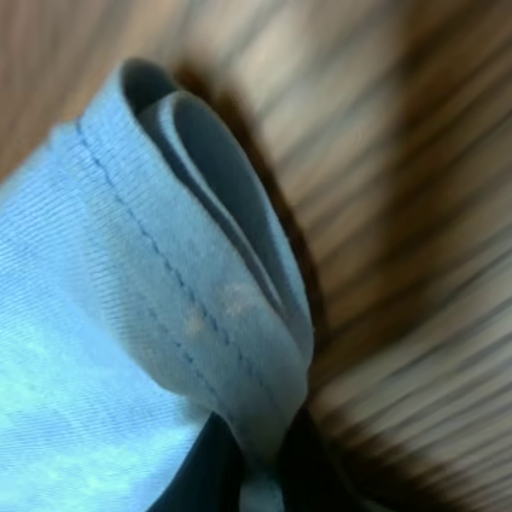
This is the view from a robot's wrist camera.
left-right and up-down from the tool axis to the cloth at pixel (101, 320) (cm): 3 to the left, 2 up
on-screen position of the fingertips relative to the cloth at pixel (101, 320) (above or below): below
